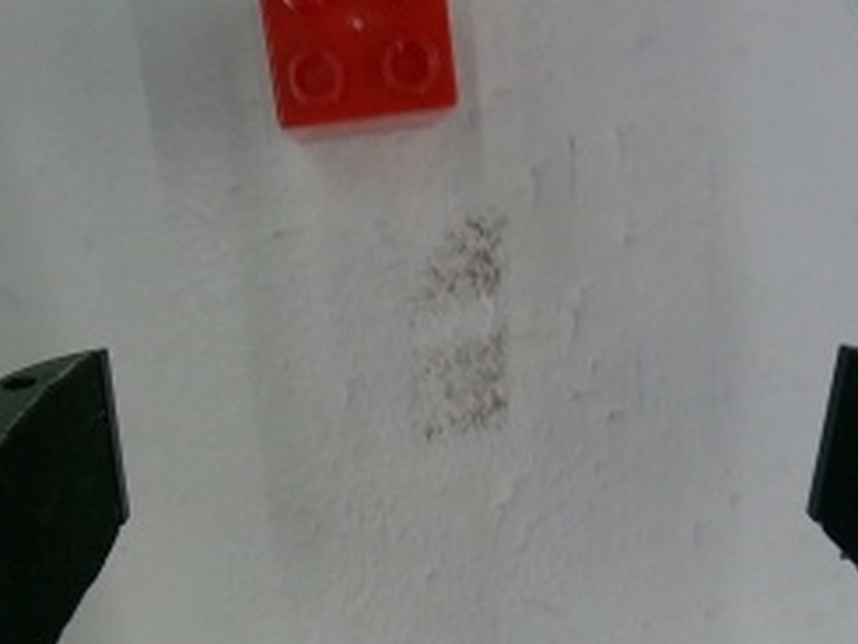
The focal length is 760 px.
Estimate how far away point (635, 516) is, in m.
0.20
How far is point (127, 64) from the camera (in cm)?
16.8
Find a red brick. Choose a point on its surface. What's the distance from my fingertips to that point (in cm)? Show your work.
Where the fingertips would meet: at (444, 393), depth ≈ 11.2 cm
Red brick: at (351, 26), depth ≈ 12.9 cm
Ahead = object depth − fingertip depth = 12.9 − 11.2 = 1.7 cm
Right of the fingertips ≈ -1.4 cm
Down from the fingertips ≈ -6.2 cm
Total distance = √(ahead² + right² + down²) = √(1.7² + (-1.4)² + (-6.2)²) = 6.6 cm
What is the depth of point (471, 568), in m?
0.20
